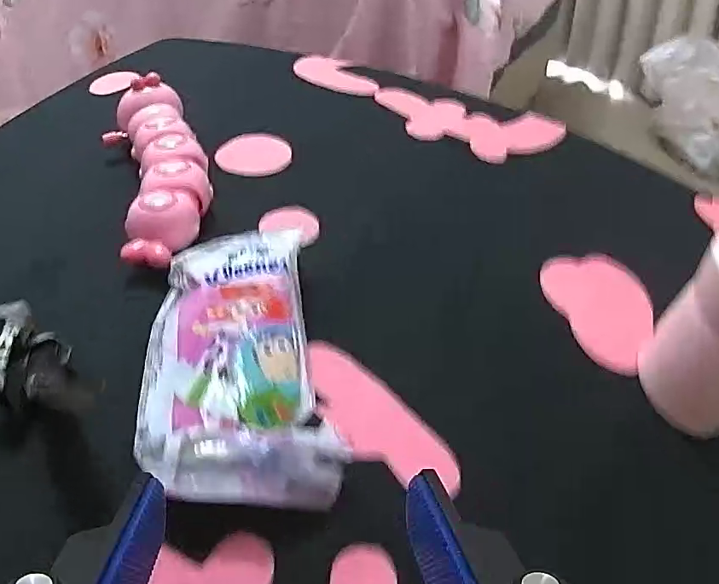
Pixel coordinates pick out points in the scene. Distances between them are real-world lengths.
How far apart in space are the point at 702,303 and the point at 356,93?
0.884 ft

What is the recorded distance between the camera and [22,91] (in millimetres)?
802

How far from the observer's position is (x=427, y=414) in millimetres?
175

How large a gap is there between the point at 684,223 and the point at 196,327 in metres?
0.312

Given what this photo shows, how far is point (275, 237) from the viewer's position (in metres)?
0.195

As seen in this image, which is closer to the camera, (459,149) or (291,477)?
(291,477)

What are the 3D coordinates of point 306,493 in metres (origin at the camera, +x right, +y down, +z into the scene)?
(-0.014, 0.054, 0.135)

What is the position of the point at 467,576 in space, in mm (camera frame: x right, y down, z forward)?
(20, 47, 78)

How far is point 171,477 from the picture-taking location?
126 millimetres

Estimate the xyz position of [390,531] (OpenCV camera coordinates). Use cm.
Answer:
(1.0, 6.9, 14.3)

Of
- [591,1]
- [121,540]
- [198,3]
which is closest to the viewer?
[121,540]

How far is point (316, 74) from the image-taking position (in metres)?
0.377

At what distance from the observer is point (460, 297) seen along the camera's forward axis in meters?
0.220

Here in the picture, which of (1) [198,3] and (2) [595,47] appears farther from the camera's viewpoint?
(2) [595,47]

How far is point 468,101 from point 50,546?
1.226ft

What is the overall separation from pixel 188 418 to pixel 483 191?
0.683 feet

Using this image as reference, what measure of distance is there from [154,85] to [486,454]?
0.818ft

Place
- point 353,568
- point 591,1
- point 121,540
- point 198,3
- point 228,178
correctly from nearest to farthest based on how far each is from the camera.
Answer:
1. point 121,540
2. point 353,568
3. point 228,178
4. point 198,3
5. point 591,1

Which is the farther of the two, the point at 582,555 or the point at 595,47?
the point at 595,47

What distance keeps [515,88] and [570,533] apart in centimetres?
124.7

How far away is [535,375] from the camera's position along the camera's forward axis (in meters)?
0.194

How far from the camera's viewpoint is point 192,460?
0.128 m

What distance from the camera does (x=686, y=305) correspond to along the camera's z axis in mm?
180
